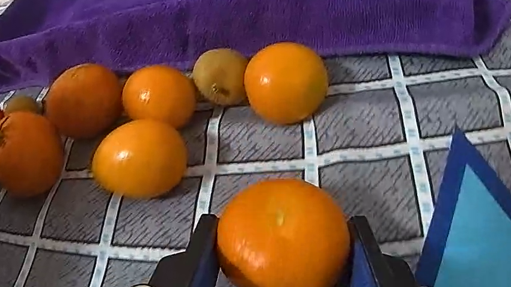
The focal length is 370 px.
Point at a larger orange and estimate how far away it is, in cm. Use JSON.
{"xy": [283, 239], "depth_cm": 9.5}
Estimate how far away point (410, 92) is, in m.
0.15
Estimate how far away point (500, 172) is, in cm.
12.5
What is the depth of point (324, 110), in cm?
15.8
